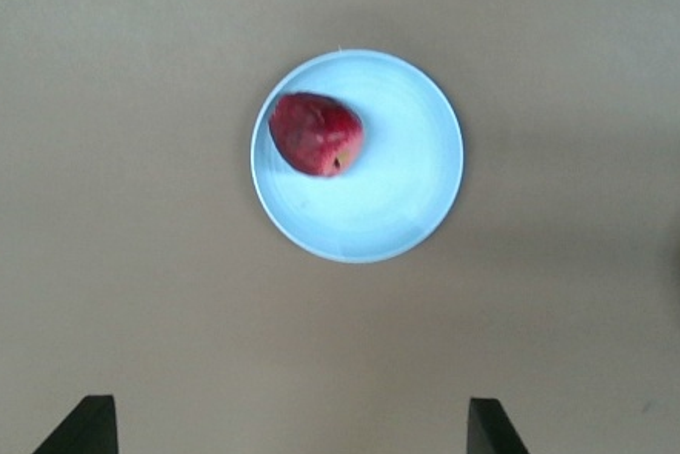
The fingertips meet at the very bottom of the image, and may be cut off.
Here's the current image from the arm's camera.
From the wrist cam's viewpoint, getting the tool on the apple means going up.
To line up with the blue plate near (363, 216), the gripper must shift right.
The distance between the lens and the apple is 50.3 centimeters.
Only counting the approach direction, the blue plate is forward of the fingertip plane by 42.7 centimeters.
